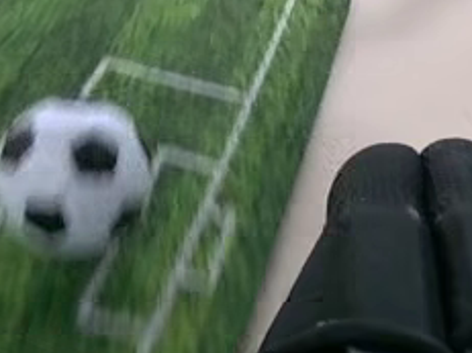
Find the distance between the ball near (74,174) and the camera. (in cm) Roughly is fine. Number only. 12
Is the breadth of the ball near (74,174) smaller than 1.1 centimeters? No.
